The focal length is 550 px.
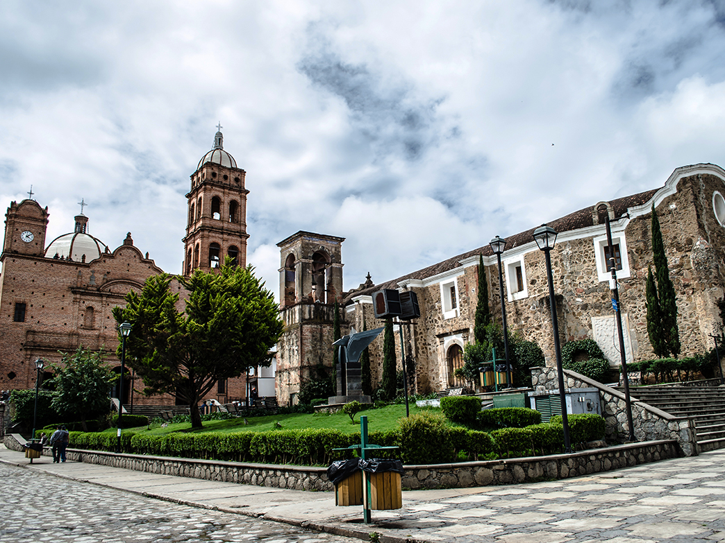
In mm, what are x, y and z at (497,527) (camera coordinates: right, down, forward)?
(1331, 2526, 5440)

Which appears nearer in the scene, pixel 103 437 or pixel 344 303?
pixel 103 437

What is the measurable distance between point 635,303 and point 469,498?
18.2 m

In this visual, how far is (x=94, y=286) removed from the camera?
40.6 m

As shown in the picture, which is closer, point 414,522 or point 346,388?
point 414,522

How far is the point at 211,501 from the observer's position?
8167 millimetres

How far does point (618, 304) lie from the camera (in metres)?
13.6

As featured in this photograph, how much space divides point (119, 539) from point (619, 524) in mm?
4902

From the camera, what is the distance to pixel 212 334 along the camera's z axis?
21192 millimetres

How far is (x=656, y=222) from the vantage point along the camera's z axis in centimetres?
2176

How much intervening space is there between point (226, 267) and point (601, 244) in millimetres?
16408

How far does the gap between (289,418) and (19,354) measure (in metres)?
25.9

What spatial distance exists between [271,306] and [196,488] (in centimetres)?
1397

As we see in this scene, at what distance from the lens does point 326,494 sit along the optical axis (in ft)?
28.8

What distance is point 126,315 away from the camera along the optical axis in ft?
75.8

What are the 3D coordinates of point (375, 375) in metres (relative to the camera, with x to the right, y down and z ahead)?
(0.77, 6.28, 33.22)

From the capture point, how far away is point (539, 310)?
2566 cm

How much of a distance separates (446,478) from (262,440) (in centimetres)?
480

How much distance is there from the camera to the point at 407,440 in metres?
9.51

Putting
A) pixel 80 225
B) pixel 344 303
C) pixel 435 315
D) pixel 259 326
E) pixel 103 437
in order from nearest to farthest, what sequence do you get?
pixel 103 437, pixel 259 326, pixel 435 315, pixel 344 303, pixel 80 225

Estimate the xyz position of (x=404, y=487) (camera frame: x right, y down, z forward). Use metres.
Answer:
(0.67, 3.47, 8.83)

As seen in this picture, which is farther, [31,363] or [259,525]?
[31,363]

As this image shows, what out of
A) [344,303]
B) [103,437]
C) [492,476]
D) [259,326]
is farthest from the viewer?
[344,303]
